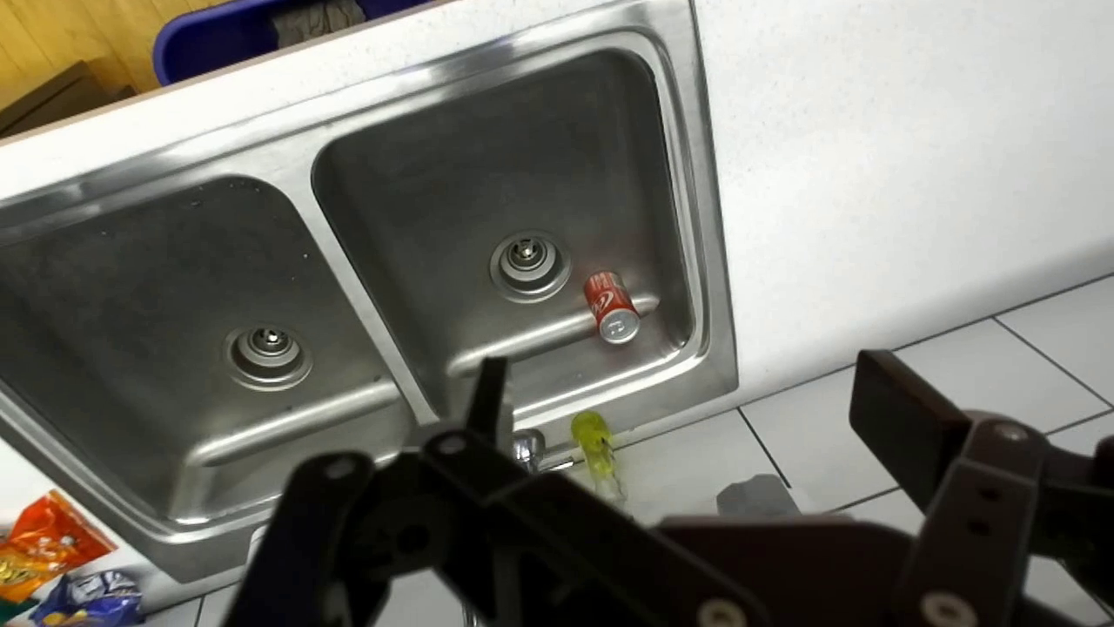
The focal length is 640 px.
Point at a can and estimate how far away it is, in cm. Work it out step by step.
Pixel: (605, 293)
Opposite edges: (594, 273), (626, 341)
Size in pixels = √((626 − 594)² + (341 − 273)²) = 75 px
Physical size ≈ 10.7 cm
Distance from the camera = focal length × physical size / size in pixels = 640 × 10.7 / 75 = 91.3 cm
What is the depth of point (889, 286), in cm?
86.9
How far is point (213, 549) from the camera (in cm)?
85.8
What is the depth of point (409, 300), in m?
0.837
